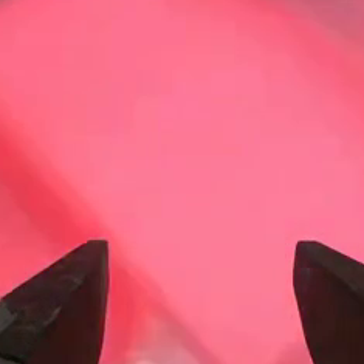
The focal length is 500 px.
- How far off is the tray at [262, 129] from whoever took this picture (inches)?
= 9.9
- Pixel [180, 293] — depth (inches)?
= 8.4
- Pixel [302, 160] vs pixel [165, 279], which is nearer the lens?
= pixel [165, 279]
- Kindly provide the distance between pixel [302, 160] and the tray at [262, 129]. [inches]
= 1.0
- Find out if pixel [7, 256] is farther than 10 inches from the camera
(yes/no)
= no
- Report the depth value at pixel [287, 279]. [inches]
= 8.7
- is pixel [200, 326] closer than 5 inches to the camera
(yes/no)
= no
